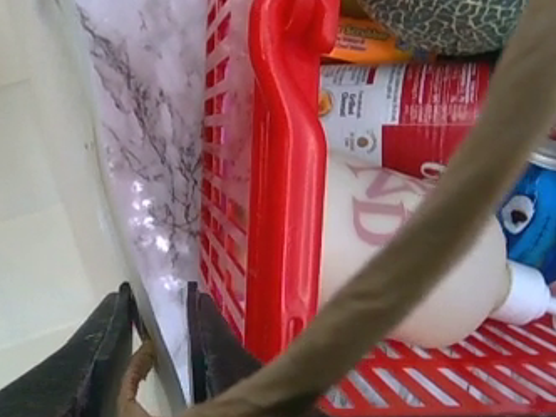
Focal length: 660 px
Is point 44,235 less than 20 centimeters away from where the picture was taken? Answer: No
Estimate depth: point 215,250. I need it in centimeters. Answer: 32.3
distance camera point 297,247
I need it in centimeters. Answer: 15.4
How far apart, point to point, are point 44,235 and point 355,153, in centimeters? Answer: 17.9
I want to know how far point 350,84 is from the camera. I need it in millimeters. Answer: 341
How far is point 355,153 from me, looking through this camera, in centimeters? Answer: 33.5
